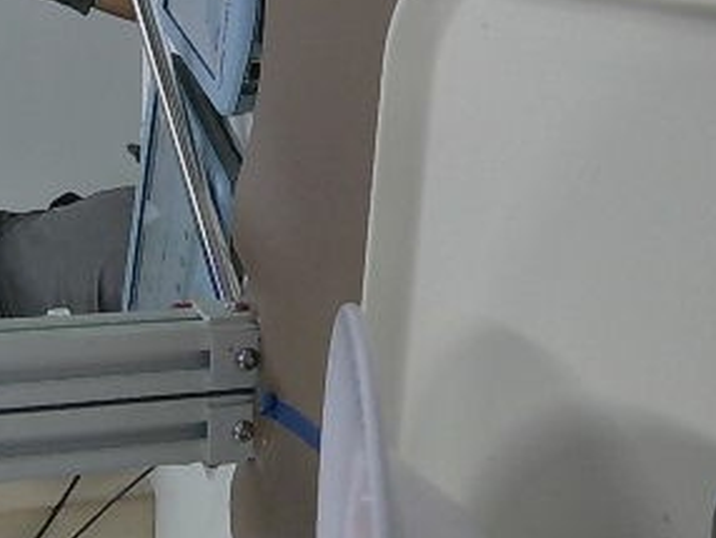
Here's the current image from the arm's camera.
**Question:** Quick sanity check: the point at column 491, row 401 more than 20 inches out from the camera? Write 1 for yes and 0 for no.
**Answer:** 0

**Question:** Need the farther of the point at column 476, row 281 and the point at column 627, row 128 from the camera. Answer in a sentence.
**Answer:** That would be the point at column 476, row 281.

**Question:** I wonder if the point at column 702, row 216 is further away from the camera than the point at column 574, row 176. Write 1 for yes and 0 for no.
**Answer:** 0

**Question:** Measured from the camera, is the point at column 314, row 6 farther than the point at column 439, row 484? Write 1 for yes and 0 for no.
**Answer:** 1

